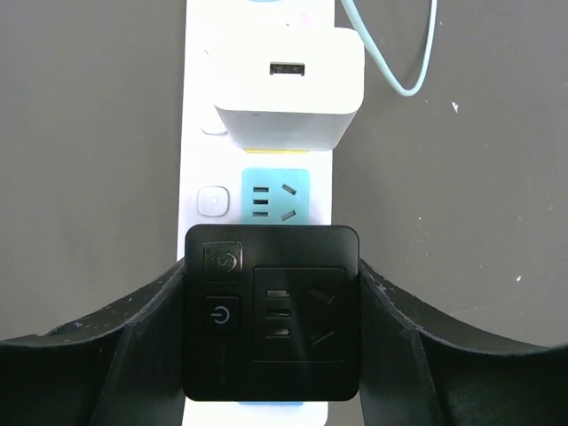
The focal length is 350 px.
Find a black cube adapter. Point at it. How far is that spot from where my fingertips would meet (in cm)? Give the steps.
Where the fingertips would meet: at (275, 263), depth: about 14.9 cm
Black cube adapter: at (271, 302), depth: about 11.9 cm
Forward = object depth - fingertip depth = 11.9 - 14.9 = -3.0 cm
Right of the fingertips: about -0.1 cm
Down from the fingertips: about 0.9 cm
Total distance = sqrt(forward^2 + right^2 + down^2) = sqrt((-3.0)^2 + (-0.1)^2 + 0.9^2) = 3.1 cm
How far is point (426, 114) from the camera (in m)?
0.198
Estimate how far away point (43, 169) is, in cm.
20.1
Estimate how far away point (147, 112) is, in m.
0.201
